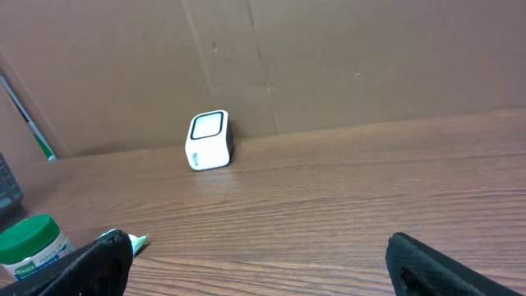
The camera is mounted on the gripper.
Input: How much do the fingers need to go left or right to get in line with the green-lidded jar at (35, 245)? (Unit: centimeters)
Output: left by 28.2
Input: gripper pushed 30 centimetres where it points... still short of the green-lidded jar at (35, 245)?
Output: No
